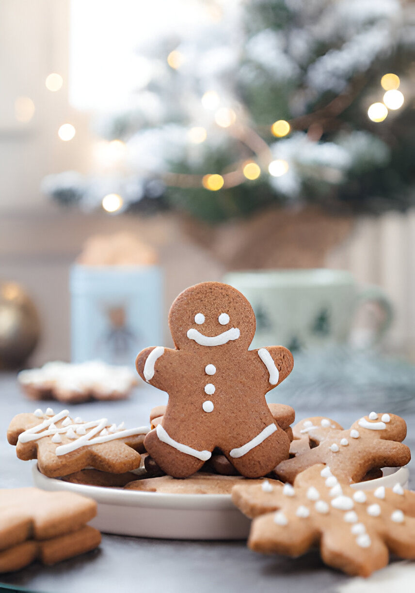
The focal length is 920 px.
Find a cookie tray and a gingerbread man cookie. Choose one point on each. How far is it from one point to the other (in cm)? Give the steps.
Cookie tray: at (178, 509), depth ≈ 38.4 cm
Gingerbread man cookie: at (214, 385), depth ≈ 42.1 cm
Difference across the image ≈ 5.1 cm
Depth difference = 42.1 − 38.4 = 3.7 cm
Straight-line distance = √(difference across the image² + depth difference²) = √(5.1² + 3.7²) = 6.3 cm
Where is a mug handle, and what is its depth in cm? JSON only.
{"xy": [383, 304], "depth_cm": 73.6}
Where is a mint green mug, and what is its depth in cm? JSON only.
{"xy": [306, 305], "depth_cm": 71.6}
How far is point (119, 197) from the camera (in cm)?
83.4
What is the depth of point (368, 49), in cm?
72.0
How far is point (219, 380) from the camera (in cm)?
42.2
